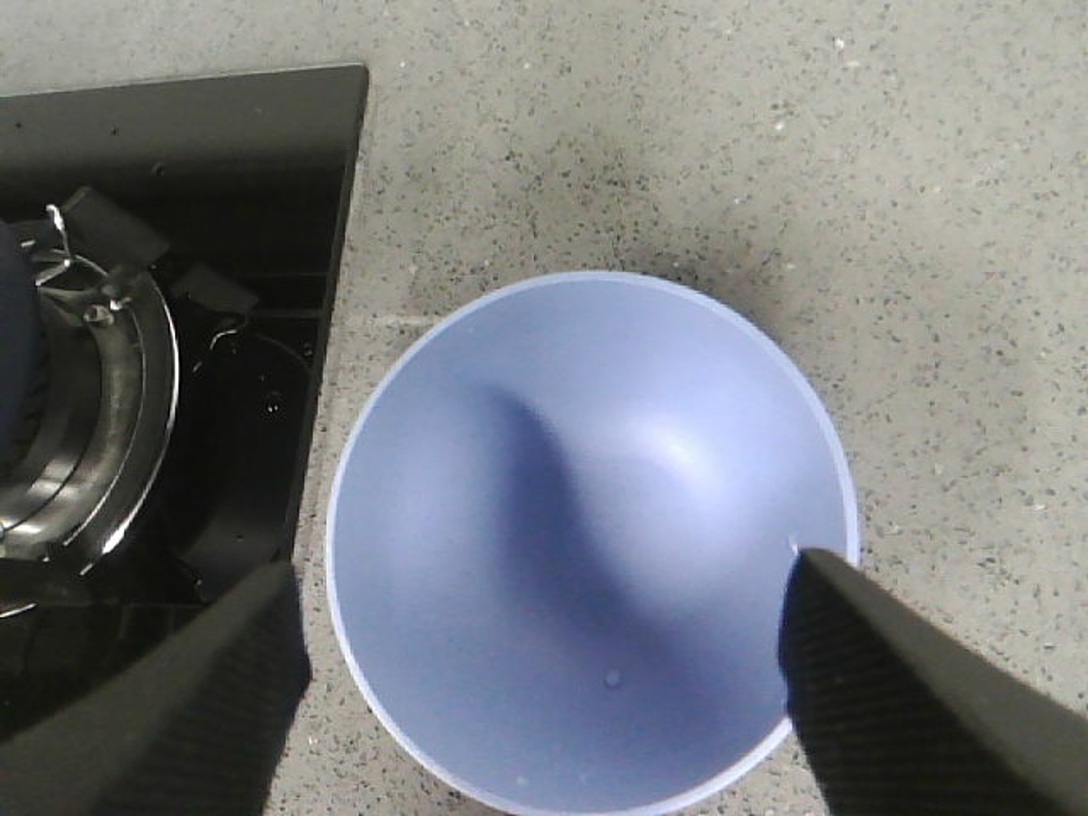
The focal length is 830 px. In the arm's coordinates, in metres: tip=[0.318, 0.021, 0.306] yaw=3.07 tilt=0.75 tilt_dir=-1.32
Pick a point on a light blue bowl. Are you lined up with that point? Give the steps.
Light blue bowl: pixel (587, 476)
Where the gripper would land if it went straight down: (698, 650)
Gap right in the picture ~ -0.037 m
Gap up in the picture ~ 0.063 m
Picture right, in the arm's axes = (cos(yaw), sin(yaw)) = (cos(3.07), sin(3.07)) = (-0.997, 0.072)
Picture up, in the arm's axes = (-sin(yaw), cos(yaw)) = (-0.072, -0.997)
Move = gap right * picture right + gap up * picture up = -0.037 * (-0.997, 0.072) + 0.063 * (-0.072, -0.997) = (0.032, -0.065) m
New position = tip + move = (0.318, 0.021) + (0.032, -0.065) = (0.350, -0.044) m
Distance to move = sqrt(0.032**2 + (-0.065)**2) = 0.072 m
Lined up (within 0.02 m)? 0.072 >= 0.02, so no
